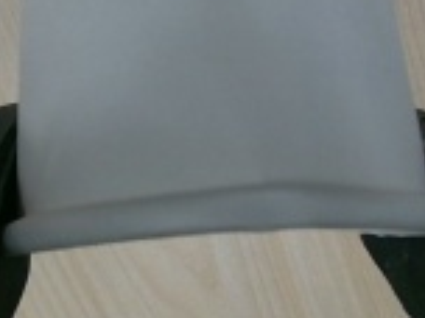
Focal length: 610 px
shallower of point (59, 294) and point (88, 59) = point (88, 59)
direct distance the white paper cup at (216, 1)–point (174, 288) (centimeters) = 21
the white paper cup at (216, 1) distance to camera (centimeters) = 5
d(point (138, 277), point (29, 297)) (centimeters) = 5
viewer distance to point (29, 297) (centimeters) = 26
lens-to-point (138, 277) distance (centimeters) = 25
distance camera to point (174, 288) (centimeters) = 25
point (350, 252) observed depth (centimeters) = 23
